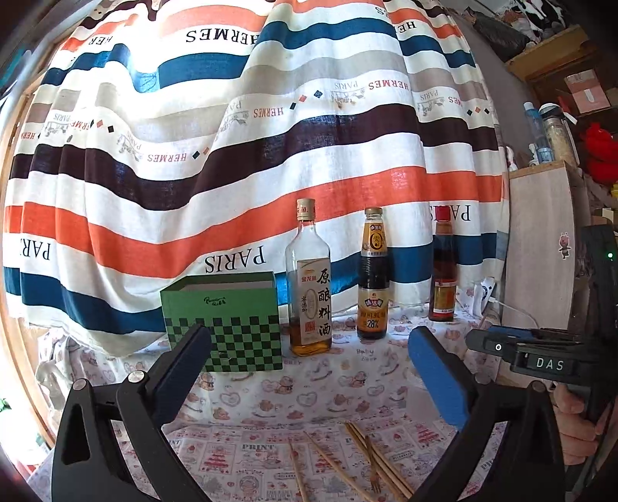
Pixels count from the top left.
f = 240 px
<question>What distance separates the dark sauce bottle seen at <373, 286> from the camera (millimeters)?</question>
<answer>411</answer>
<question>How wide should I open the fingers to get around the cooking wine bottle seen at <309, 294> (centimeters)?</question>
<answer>7.0</answer>
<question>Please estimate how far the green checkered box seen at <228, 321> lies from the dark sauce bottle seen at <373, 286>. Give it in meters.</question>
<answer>0.252</answer>
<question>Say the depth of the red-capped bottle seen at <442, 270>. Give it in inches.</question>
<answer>17.9</answer>
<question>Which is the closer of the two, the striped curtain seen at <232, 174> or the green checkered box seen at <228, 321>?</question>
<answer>green checkered box</answer>
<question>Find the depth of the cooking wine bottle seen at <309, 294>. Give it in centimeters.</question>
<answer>36.5</answer>
